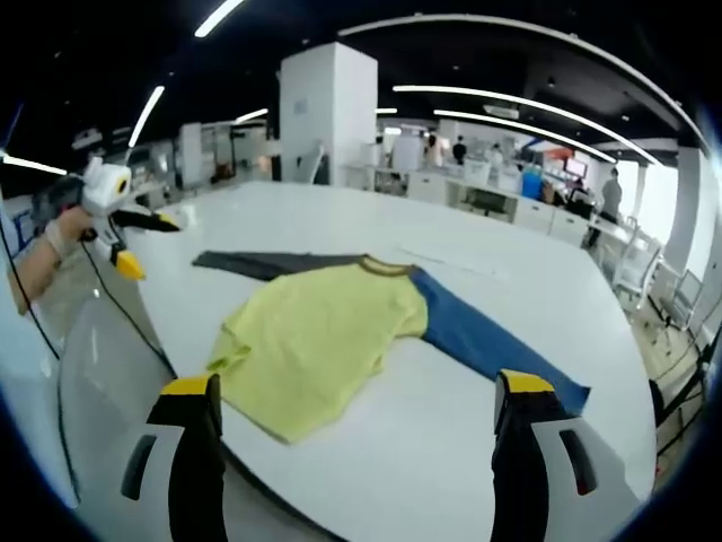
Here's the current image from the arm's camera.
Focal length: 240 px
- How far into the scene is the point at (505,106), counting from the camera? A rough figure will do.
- approx. 13 ft
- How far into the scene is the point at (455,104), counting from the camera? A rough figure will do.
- approx. 17 ft
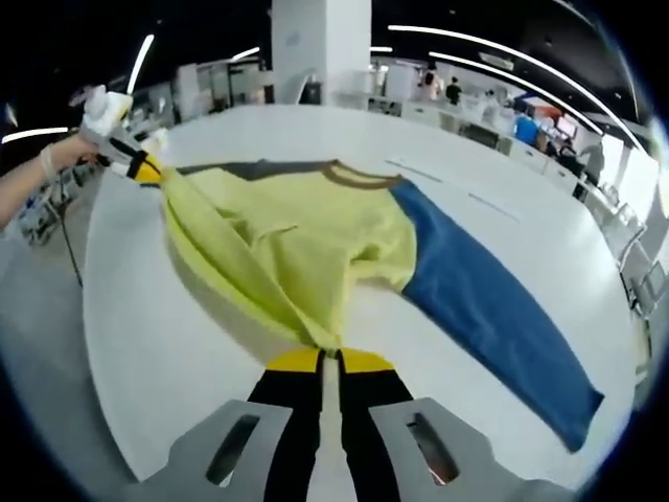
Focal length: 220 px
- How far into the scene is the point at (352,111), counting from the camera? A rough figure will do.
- approx. 3 ft
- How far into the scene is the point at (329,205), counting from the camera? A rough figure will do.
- approx. 1 ft
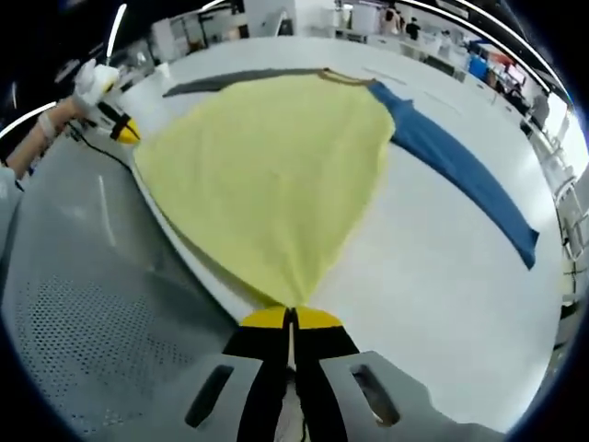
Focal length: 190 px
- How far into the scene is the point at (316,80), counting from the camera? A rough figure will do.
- approx. 1 ft
